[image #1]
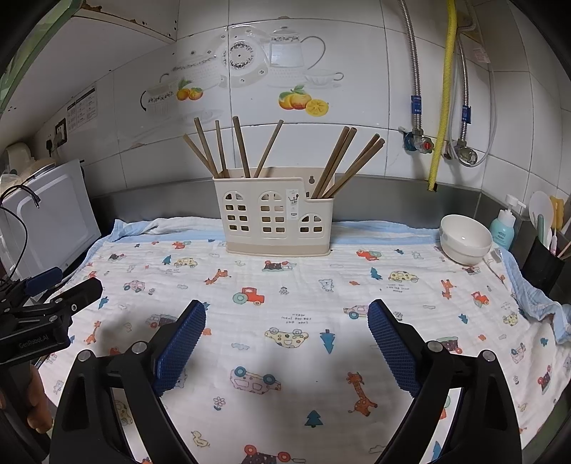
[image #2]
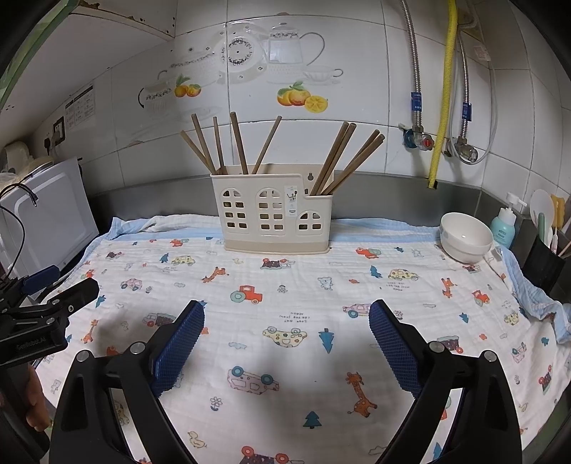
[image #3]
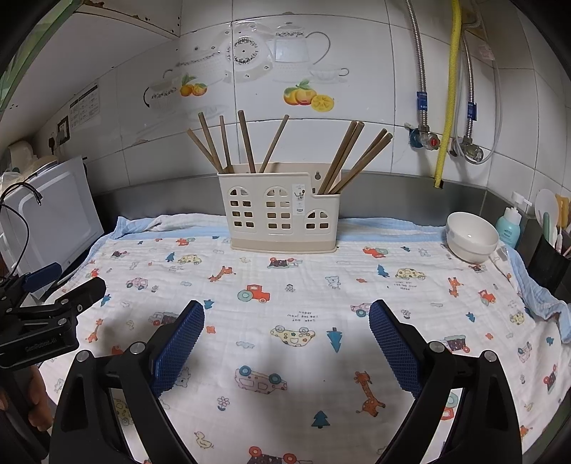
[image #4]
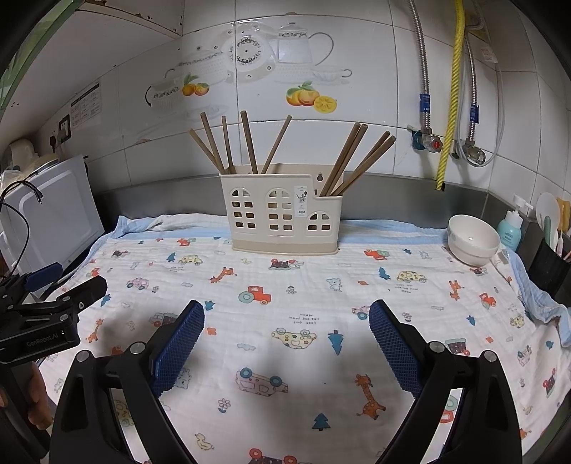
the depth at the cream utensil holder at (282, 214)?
About 34.1 centimeters
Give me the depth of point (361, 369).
About 19.5 centimeters
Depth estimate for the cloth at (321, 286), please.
About 30.9 centimeters
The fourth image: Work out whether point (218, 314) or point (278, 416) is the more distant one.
Point (218, 314)
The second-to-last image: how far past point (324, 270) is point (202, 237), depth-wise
About 10.0 centimeters
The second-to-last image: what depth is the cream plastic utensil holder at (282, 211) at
About 34.0 centimeters
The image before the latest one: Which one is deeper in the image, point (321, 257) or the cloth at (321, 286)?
Point (321, 257)
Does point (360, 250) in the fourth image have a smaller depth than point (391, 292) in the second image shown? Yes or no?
No
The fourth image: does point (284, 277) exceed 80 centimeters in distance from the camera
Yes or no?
No
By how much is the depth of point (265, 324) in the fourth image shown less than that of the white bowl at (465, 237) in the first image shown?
10.4 centimeters
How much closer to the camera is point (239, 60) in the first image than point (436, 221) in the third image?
12.3 centimeters
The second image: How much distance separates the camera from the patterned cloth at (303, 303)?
About 28.3 centimeters
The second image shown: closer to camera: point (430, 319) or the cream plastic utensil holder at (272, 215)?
Point (430, 319)
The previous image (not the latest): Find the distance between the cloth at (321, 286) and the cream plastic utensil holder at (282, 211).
About 12.9 centimeters
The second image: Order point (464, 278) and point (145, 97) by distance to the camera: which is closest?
Point (464, 278)
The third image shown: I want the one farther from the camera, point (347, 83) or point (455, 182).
Point (455, 182)
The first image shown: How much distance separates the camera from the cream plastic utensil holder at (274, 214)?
About 34.5 centimeters
